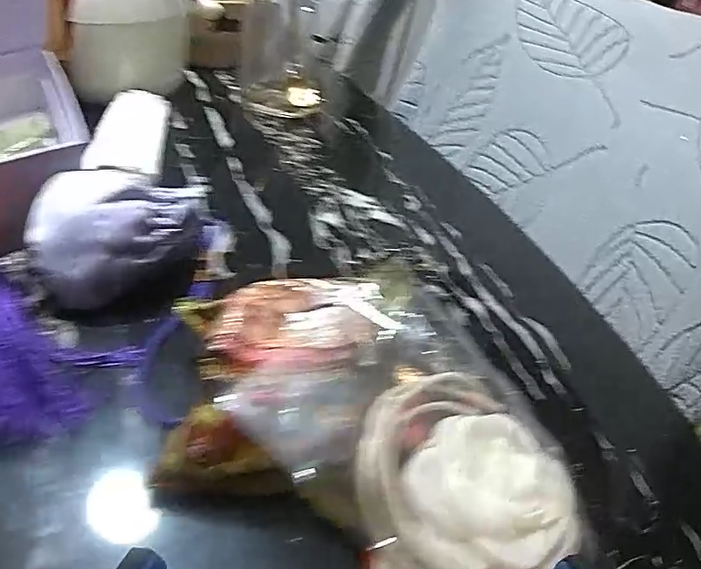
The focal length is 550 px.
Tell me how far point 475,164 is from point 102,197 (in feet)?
1.12

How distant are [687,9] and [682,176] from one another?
1.50m

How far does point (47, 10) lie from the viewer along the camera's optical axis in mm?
339

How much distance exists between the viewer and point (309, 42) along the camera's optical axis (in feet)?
1.28

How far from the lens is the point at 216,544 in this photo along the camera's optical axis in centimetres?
15.2

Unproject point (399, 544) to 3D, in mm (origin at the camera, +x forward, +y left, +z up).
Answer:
(135, -14, -70)

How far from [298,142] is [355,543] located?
1.009ft

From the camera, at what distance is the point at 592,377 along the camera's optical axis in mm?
259

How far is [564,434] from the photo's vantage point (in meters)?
0.22

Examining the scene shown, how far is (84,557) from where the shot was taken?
0.14m

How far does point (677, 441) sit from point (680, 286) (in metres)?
0.12

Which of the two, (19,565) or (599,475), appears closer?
(19,565)

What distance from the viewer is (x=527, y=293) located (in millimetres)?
305

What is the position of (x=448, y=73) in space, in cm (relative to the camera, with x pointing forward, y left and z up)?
(48.8, -9.0, 20.6)

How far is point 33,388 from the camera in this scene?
0.17m

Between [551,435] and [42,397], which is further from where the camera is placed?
[551,435]
